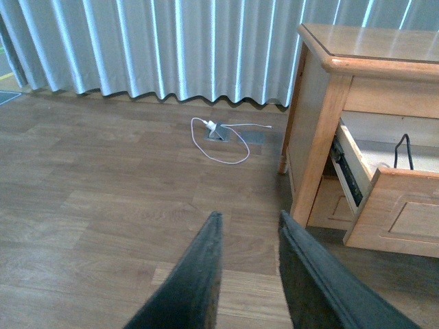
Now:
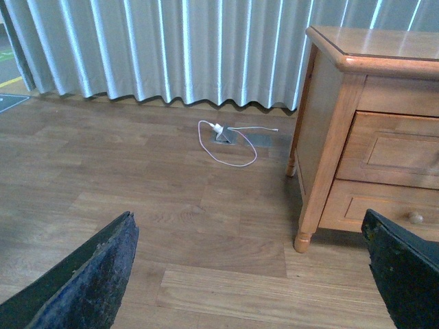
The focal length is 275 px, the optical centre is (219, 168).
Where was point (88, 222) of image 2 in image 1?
[79, 220]
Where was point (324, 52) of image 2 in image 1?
[313, 52]
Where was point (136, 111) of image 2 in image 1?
[129, 107]
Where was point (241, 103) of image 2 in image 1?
[235, 100]
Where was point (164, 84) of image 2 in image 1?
[157, 80]
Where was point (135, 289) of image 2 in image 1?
[125, 287]
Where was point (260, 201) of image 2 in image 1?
[252, 199]
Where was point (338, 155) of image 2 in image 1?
[325, 154]
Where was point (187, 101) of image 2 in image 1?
[181, 98]
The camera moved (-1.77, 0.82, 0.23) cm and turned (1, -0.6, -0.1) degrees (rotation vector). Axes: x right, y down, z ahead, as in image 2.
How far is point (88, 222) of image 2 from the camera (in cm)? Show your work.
Match in image 1: (79, 220)
Lens distortion: small
Without the rotation = (79, 220) rotated by (-1, 0.6, 0.1) degrees = (82, 224)
Parallax in x = 82 - 88 = -6 px, too small to triangulate
Depth by eye ≈ 81.7 cm
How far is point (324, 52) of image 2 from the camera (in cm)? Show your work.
Match in image 1: (313, 52)
Lens distortion: small
Without the rotation = (313, 52) rotated by (-1, 0.6, 0.1) degrees = (316, 57)
Parallax in x = 316 - 324 = -8 px, too small to triangulate
Depth by eye ≈ 52.4 cm
